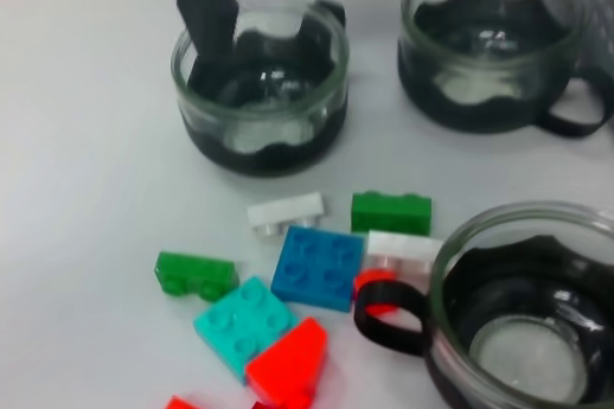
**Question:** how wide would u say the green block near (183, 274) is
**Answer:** Somewhere near 1.5 centimetres.

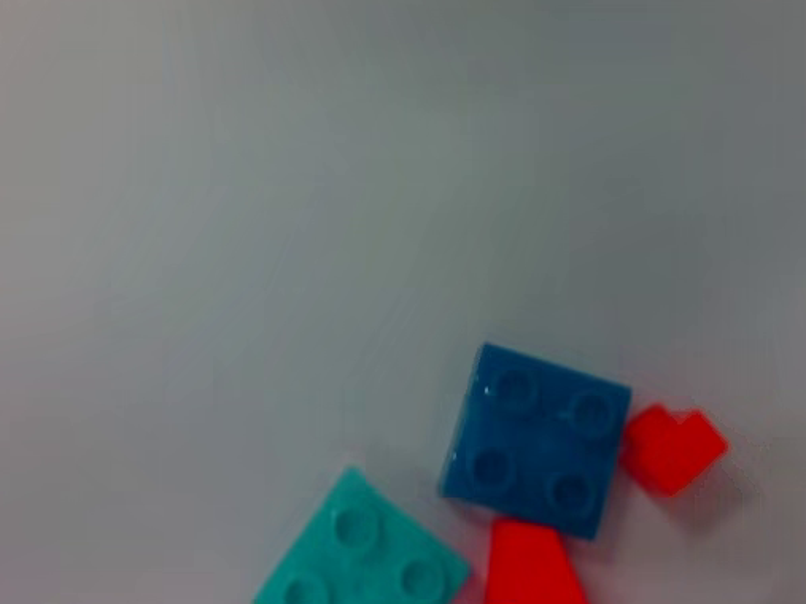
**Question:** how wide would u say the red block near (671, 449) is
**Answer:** Somewhere near 1.9 centimetres.

